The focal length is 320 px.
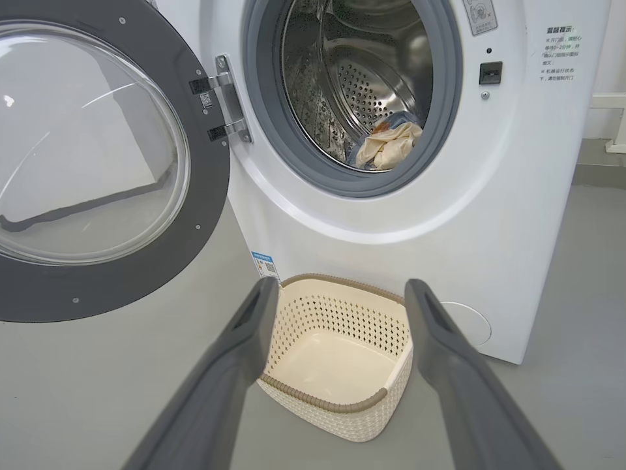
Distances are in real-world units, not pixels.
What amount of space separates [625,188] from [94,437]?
55.27 inches

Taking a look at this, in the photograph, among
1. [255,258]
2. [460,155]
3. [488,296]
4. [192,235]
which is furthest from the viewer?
[255,258]

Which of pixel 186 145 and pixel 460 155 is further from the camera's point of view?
pixel 186 145

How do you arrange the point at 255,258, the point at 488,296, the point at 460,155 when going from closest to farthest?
the point at 460,155 < the point at 488,296 < the point at 255,258

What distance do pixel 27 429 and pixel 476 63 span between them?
38.12 inches

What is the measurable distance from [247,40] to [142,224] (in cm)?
30.1

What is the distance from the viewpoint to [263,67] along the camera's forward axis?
0.480 metres

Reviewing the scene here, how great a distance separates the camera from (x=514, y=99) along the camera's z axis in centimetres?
31.0

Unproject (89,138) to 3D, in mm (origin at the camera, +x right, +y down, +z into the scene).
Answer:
(-272, -118, 400)

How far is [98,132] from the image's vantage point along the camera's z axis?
1.322ft

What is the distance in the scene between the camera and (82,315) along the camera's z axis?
0.452 metres

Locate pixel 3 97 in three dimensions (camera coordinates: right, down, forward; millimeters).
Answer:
(-321, -143, 333)

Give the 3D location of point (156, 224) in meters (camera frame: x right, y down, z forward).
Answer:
(-0.229, -0.015, 0.485)

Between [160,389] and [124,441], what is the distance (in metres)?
0.100

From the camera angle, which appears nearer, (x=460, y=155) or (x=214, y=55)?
(x=460, y=155)

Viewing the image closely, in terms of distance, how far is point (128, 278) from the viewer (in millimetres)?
481

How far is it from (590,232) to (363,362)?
0.655 meters

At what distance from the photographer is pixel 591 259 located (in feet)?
2.142

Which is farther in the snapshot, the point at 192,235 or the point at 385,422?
the point at 192,235

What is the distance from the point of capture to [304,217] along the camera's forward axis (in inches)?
22.64

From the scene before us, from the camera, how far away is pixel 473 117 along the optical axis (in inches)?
13.54

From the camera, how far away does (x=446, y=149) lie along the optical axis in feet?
1.254

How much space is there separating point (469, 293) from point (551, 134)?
0.243 metres
